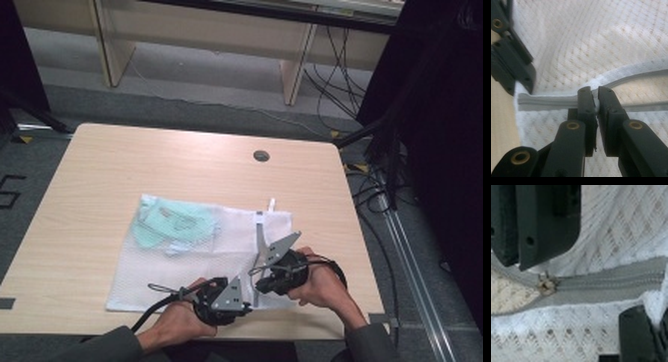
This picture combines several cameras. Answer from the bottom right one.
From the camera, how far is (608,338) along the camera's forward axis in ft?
0.37

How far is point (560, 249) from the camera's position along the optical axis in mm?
122

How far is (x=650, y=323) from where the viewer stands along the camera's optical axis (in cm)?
8.8

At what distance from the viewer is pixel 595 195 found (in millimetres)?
178

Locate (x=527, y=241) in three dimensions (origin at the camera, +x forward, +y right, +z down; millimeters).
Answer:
(117, -16, -10)

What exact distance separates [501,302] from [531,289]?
1.3 cm

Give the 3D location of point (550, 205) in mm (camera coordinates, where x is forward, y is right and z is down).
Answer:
(113, -8, -21)

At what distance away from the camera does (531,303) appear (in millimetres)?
140

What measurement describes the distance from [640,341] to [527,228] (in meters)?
0.06

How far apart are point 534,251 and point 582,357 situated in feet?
0.12

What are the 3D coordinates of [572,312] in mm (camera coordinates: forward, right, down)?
(122, -2, 13)

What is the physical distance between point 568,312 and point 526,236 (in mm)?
28

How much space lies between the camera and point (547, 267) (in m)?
0.15

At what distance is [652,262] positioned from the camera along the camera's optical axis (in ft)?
0.39

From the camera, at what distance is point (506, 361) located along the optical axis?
4.68 inches

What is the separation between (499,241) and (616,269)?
0.04 meters

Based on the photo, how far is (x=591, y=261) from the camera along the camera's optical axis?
0.14 metres
